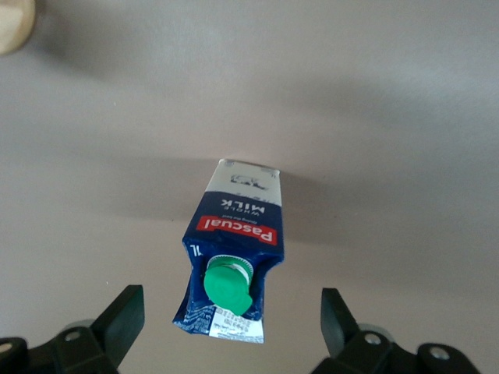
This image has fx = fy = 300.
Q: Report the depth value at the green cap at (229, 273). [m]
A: ~0.19 m
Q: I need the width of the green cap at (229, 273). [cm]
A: ~3 cm
